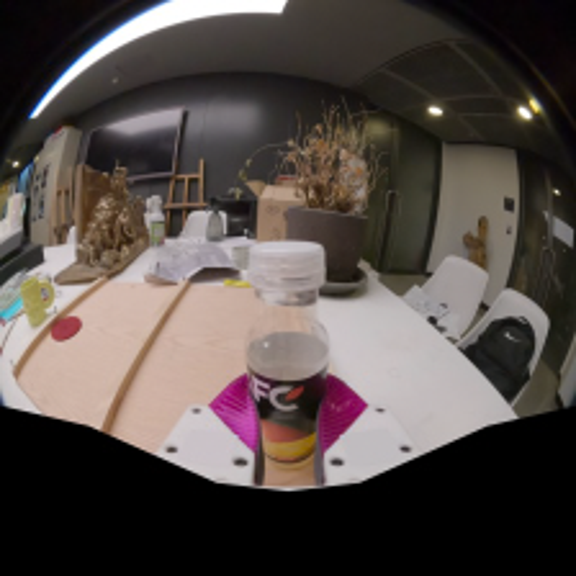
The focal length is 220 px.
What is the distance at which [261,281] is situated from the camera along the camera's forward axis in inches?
3.70

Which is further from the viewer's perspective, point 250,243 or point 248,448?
point 250,243

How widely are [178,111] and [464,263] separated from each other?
9.967 feet

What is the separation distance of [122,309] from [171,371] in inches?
9.08

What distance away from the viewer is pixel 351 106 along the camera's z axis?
223.9 centimetres

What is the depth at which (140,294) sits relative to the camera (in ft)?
1.452

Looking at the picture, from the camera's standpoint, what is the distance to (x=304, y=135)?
7.306ft

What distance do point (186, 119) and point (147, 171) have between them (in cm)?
75.7

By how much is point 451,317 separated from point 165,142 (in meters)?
3.030

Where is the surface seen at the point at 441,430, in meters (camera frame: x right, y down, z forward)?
(0.190, 0.180, 0.183)

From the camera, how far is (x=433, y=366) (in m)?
0.307

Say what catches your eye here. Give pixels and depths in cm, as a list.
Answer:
- pale table (155, 361): 26.5 cm

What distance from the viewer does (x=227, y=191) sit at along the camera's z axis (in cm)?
229.4

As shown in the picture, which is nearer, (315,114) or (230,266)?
(230,266)

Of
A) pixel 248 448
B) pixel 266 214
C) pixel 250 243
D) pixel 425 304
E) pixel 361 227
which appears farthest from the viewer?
pixel 425 304

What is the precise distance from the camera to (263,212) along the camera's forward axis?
2.852 ft

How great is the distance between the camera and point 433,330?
0.424 m

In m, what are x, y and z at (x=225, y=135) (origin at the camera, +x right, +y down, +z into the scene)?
(-0.729, -1.716, 2.034)
